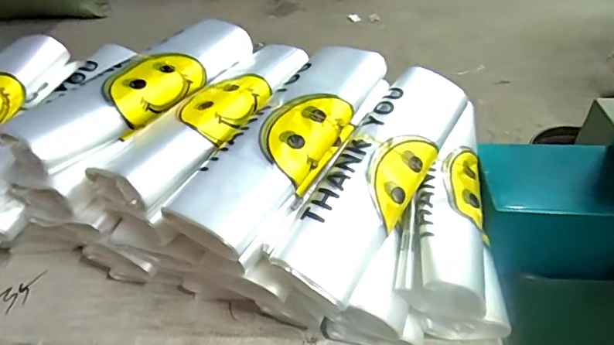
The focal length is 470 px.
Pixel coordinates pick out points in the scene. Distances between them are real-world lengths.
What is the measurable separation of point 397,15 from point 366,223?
2238 mm

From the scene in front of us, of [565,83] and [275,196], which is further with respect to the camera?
[565,83]

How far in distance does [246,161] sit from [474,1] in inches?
95.94

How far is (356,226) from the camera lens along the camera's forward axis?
45.2 centimetres

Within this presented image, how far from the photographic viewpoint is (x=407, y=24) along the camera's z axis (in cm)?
242.5

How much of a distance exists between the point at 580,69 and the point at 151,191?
89.54 inches

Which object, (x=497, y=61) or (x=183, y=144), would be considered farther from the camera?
(x=497, y=61)

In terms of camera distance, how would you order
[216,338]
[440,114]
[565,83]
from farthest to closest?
[565,83] → [440,114] → [216,338]

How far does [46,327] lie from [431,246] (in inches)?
16.25

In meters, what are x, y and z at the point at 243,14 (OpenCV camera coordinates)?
(-0.341, -0.855, 2.540)

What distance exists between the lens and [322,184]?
465mm

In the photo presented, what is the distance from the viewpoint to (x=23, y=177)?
0.486 m

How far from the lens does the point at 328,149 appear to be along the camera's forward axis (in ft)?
1.629

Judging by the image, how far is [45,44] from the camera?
669 millimetres

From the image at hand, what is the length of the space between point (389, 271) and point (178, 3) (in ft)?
8.077

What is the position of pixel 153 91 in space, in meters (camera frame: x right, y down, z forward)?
(-0.172, -0.090, 0.526)

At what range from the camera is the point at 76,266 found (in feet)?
1.816

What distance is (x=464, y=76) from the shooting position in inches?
83.04

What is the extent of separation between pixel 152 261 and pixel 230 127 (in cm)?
16.4

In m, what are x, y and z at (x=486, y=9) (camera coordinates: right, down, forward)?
(0.944, -0.854, 2.466)

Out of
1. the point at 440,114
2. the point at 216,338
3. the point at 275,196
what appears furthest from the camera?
the point at 440,114

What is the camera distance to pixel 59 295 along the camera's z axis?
527 millimetres
